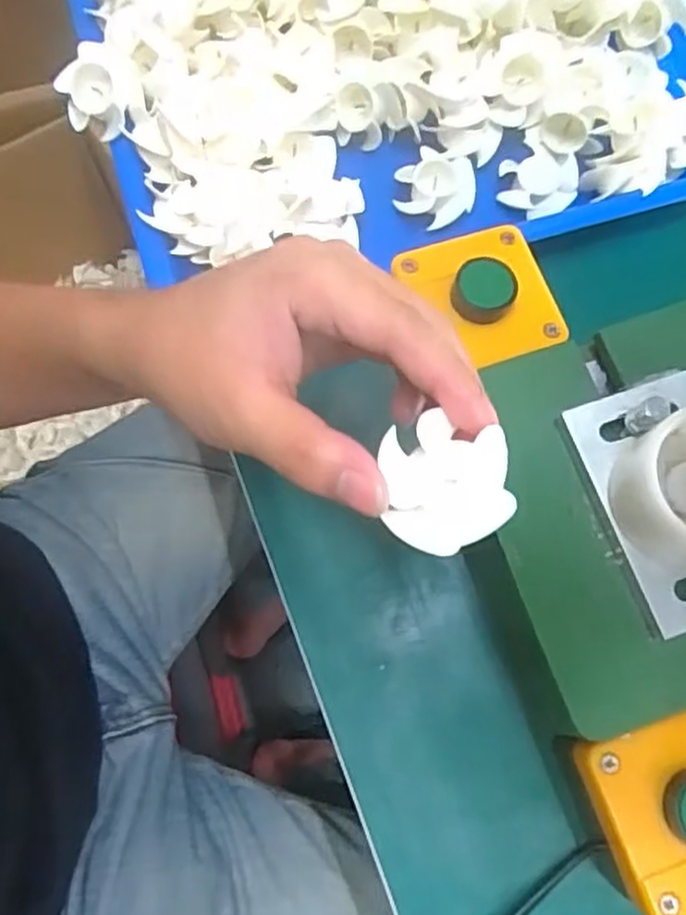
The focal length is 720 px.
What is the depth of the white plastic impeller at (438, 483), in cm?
22.5
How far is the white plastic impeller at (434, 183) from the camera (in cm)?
39.9
